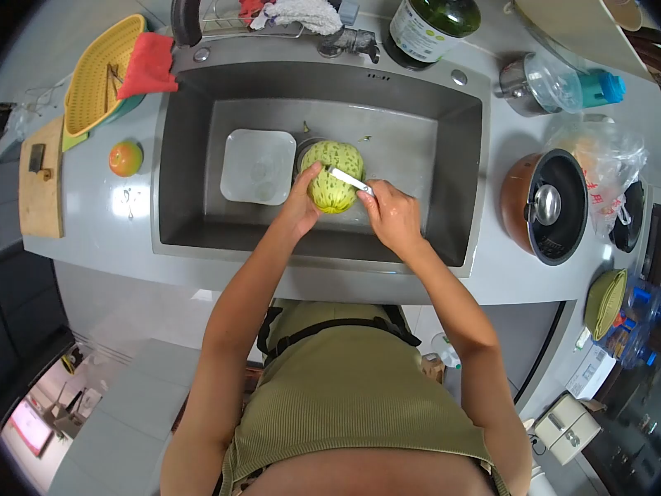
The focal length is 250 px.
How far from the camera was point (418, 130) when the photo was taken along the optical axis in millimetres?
586

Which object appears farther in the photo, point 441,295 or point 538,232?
point 538,232

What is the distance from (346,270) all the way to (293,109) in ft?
1.398

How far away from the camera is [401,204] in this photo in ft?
1.149

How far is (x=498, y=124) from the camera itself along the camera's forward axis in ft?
1.287

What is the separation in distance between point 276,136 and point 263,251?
0.333m

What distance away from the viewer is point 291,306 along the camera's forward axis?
48.4 centimetres

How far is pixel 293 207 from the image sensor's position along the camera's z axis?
0.391 metres

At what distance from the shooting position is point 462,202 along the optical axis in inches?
18.99

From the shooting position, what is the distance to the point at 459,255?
1.563 feet

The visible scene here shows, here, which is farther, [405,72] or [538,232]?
[538,232]

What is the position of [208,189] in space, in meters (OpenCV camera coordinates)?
(-0.318, -0.151, 0.595)

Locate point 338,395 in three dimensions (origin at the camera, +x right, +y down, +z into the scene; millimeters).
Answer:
(6, 140, 213)

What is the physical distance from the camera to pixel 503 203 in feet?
1.374

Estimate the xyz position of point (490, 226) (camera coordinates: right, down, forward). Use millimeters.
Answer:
(325, -46, 441)

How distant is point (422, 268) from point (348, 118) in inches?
16.98

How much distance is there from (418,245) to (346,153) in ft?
0.606

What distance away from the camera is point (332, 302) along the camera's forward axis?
1.498ft

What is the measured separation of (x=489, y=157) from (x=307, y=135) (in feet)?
1.398

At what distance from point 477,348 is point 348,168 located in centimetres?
33.8
